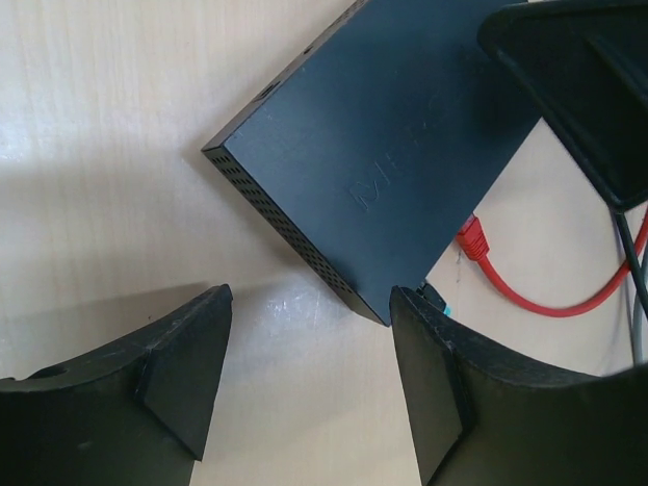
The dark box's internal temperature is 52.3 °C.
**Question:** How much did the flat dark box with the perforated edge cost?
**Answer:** Can't tell from the photo.

**Question:** Which has the larger depth value, the spot at (577, 251) or the point near (407, 129)?
**Answer:** the spot at (577, 251)

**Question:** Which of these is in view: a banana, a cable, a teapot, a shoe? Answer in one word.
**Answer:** Cable

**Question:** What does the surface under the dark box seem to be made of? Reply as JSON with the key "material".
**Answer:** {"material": "wood or wood-look laminate"}

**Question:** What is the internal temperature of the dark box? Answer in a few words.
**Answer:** 52.3 °C

